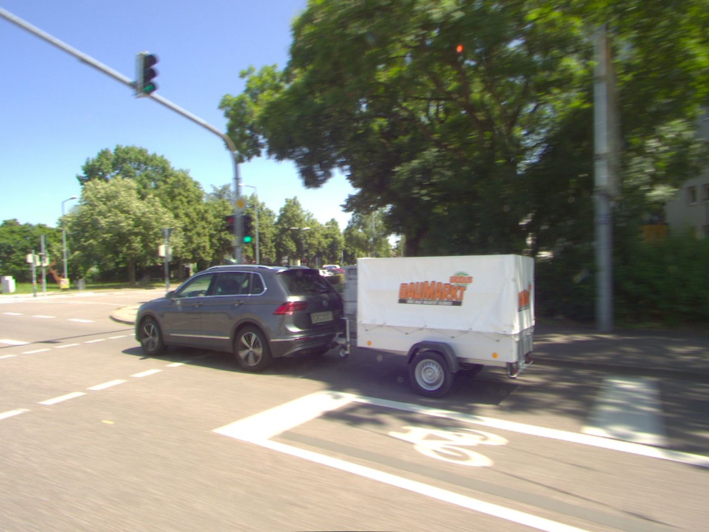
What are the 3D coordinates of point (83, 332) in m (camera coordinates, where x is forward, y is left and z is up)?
(11.72, 7.46, -1.75)

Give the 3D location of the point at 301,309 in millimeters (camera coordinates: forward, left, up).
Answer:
(6316, 776, -610)

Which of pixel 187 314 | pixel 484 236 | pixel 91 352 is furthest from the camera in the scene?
pixel 484 236

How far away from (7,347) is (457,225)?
36.5ft

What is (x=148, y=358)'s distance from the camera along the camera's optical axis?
779 cm

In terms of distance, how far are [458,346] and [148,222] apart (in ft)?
156

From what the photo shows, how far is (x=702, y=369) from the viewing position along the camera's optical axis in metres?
6.36

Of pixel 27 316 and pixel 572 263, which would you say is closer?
pixel 572 263

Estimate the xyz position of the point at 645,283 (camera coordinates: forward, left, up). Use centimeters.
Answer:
(946, -622, -37)

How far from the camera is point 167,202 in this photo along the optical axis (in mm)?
56110

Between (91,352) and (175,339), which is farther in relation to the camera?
(91,352)

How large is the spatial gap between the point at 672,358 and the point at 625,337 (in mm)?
1718

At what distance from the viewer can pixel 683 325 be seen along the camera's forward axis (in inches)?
363

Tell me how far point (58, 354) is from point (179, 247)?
4384 cm

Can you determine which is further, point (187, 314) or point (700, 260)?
point (700, 260)

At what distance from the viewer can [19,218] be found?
77935 mm

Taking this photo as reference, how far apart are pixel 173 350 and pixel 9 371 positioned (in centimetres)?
244

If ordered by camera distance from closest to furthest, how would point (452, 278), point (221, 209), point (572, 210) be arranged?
1. point (452, 278)
2. point (572, 210)
3. point (221, 209)

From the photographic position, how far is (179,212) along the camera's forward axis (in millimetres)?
54241

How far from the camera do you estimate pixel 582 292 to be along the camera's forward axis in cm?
988

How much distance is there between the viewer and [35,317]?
52.0 ft

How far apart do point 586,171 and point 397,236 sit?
21.0 ft

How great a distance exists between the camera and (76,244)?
44156mm
